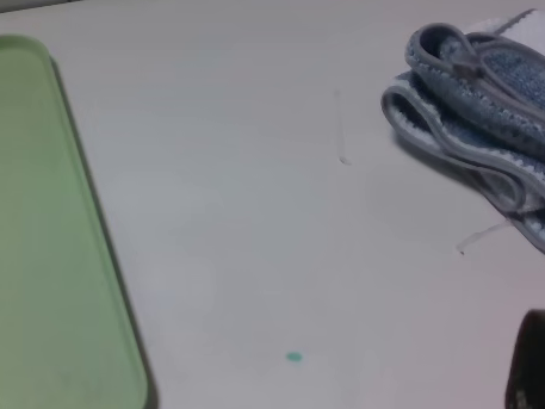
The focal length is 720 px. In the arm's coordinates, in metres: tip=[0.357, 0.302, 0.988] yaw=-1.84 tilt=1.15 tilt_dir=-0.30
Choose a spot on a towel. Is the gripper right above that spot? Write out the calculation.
Towel: pixel (485, 136)
Where the gripper would land: below the image
Gap right in the image ≈ 0.222 m
Gap up in the image ≈ 0.308 m
Image right, in the arm's axes = (cos(yaw), sin(yaw)) = (cos(-1.84), sin(-1.84)) = (-0.266, -0.964)
Image up, in the arm's axes = (-sin(yaw), cos(yaw)) = (0.964, -0.266)
Move = gap right · image right + gap up · image up = 0.222 · (-0.266, -0.964) + 0.308 · (0.964, -0.266) = (0.238, -0.296) m
New position = tip + move = (0.357, 0.302) + (0.238, -0.296) = (0.595, 0.006) m
Length of the move = √(0.238² + (-0.296)²) = 0.380 m
Lined up (within 0.02 m)? 0.380 ≥ 0.02, so no
